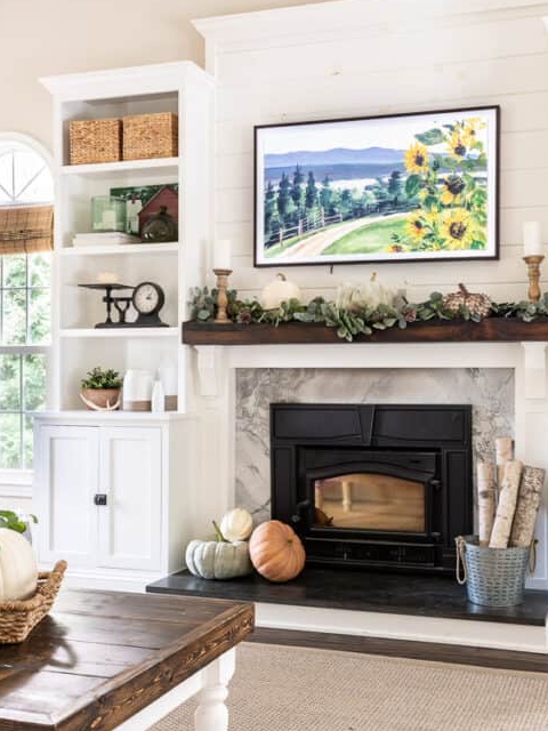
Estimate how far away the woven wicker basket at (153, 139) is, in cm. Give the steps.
Edge pixels: (121, 136), (178, 136)
Actual span ≈ 29.1 cm
Span in pixels = 178 - 121 = 57 px
Focal length ≈ 830 px
Distance = focal length × actual span / span in pixels = 830 × 29.1 / 57 = 423.7 cm
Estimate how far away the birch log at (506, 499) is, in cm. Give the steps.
Edge pixels: (514, 460), (497, 548)
Actual span ≈ 38.2 cm
Span in pixels = √((514 - 497)² + (548 - 460)²) = 90 px
Distance = focal length × actual span / span in pixels = 830 × 38.2 / 90 = 352.3 cm
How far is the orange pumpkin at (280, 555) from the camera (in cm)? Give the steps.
Edge pixels: (276, 519), (276, 583)
Actual span ≈ 29.8 cm
Span in pixels = 583 - 519 = 64 px
Distance = focal length × actual span / span in pixels = 830 × 29.8 / 64 = 386.5 cm
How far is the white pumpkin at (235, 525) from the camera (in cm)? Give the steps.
Edge pixels: (217, 525), (254, 525)
Actual span ≈ 18.1 cm
Span in pixels = 254 - 217 = 37 px
Distance = focal length × actual span / span in pixels = 830 × 18.1 / 37 = 406.0 cm
